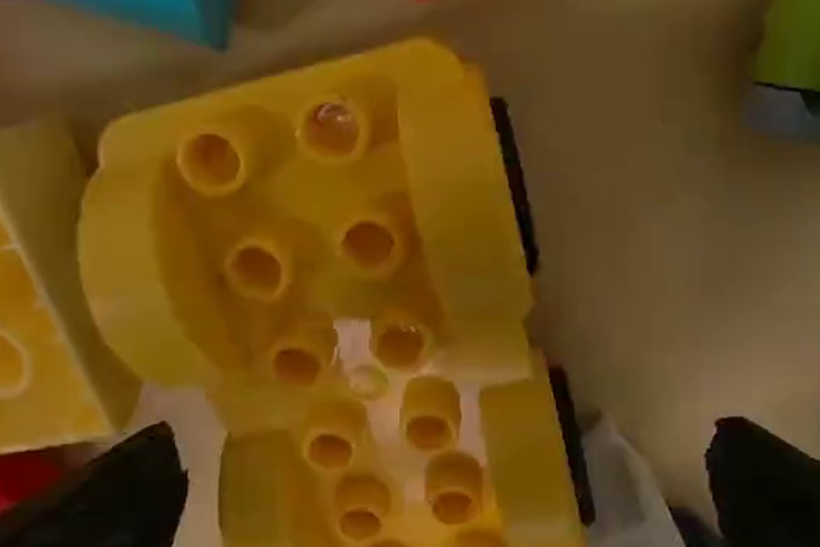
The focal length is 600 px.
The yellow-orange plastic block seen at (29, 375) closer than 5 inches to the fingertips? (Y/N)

Y

